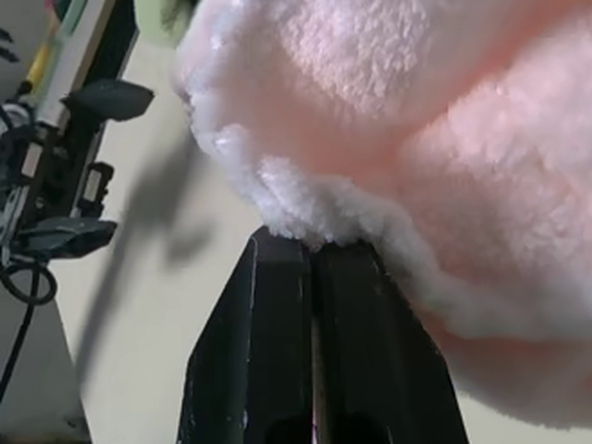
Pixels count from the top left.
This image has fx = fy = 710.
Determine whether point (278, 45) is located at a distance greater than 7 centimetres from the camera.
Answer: Yes.
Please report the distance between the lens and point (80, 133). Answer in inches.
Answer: ~16 inches.
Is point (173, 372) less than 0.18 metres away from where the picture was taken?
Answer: No.
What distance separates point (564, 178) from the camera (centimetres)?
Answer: ~11 centimetres.
